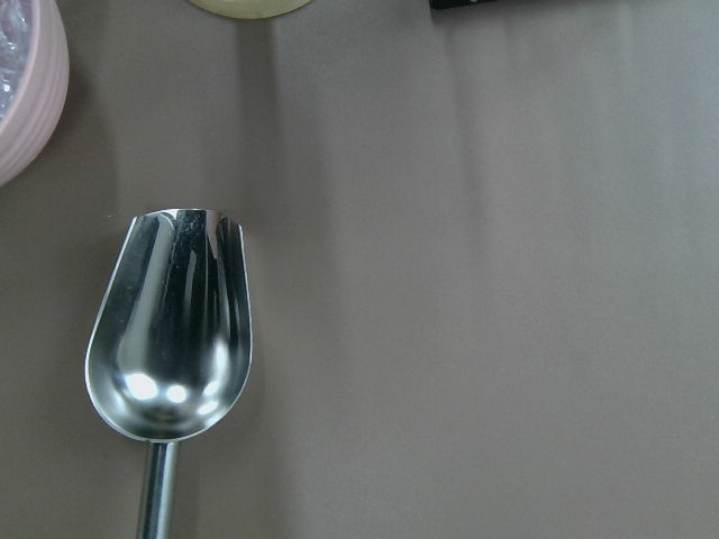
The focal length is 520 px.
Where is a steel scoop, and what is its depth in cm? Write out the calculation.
Pixel: (169, 348)
Opposite edges: (89, 344), (238, 397)
Span in pixels = √((238 − 89)² + (397 − 344)²) = 158 px
Actual span ≈ 9.6 cm
Distance from the camera = focal length × actual span / span in pixels = 520 × 9.6 / 158 = 31.6 cm
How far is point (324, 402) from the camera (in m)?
0.353
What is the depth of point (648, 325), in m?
0.361
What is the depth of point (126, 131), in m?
0.361
